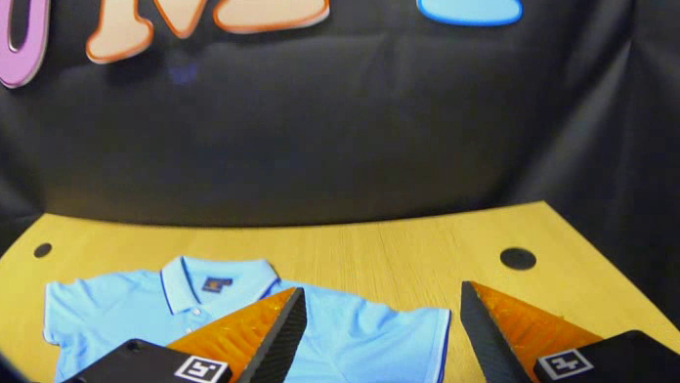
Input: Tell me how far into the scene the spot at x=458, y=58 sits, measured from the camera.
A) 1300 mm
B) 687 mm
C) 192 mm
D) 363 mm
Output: D
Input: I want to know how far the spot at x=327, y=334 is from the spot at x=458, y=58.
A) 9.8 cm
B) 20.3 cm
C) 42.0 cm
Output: C
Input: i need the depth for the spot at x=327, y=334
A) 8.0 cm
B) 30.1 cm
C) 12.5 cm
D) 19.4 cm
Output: B
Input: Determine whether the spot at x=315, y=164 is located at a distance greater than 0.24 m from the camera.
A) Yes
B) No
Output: A
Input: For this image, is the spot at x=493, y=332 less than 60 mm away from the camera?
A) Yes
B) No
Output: B
